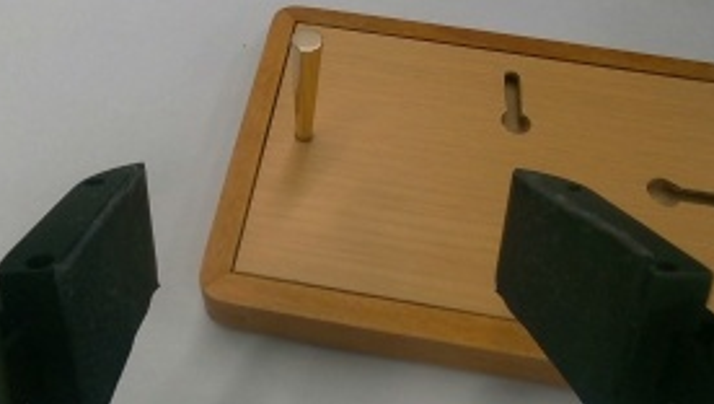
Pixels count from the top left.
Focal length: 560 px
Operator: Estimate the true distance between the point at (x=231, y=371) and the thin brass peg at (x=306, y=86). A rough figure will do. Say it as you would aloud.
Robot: eighty-three millimetres
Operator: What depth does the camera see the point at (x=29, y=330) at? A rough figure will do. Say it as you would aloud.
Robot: sixty-nine millimetres
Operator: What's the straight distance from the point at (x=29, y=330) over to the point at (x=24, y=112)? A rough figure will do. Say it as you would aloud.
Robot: one hundred fifty-five millimetres
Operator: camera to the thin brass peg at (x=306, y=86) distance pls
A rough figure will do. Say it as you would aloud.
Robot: one hundred fifty-eight millimetres
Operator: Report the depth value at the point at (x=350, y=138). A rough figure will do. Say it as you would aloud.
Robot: one hundred seventy-six millimetres
